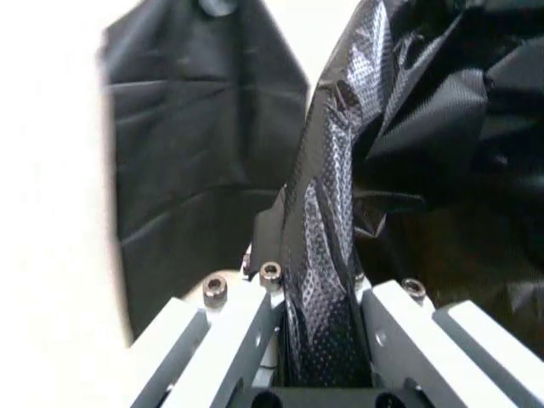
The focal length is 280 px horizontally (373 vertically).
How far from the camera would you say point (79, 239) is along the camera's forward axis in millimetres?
318

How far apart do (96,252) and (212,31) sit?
0.25 meters

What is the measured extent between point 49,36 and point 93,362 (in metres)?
0.30

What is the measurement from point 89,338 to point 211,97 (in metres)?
0.28

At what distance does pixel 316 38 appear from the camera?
1.530ft

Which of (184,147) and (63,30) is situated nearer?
(63,30)

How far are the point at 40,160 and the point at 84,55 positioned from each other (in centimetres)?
9.2

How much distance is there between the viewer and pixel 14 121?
259 millimetres

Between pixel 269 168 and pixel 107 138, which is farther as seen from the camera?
pixel 269 168

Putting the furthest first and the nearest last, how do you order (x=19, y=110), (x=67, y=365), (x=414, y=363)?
1. (x=67, y=365)
2. (x=19, y=110)
3. (x=414, y=363)

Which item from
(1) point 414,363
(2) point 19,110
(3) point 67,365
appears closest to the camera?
(1) point 414,363

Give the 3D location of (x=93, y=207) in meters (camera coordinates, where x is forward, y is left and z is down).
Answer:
(0.320, 0.206, 0.003)

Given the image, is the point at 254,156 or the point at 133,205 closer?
the point at 133,205

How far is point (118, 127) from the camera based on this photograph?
281mm

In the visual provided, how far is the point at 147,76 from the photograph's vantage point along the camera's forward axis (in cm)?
28.5

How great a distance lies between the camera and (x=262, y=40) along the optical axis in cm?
37.6

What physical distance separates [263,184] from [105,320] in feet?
0.85

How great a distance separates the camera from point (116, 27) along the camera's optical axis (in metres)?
0.29

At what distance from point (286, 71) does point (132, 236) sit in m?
0.26

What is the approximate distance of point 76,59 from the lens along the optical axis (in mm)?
277

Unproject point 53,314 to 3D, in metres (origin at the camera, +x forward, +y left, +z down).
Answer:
(0.321, 0.254, 0.096)

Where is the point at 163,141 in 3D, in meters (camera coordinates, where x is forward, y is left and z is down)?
(0.320, 0.124, -0.055)

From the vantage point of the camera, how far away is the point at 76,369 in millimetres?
353
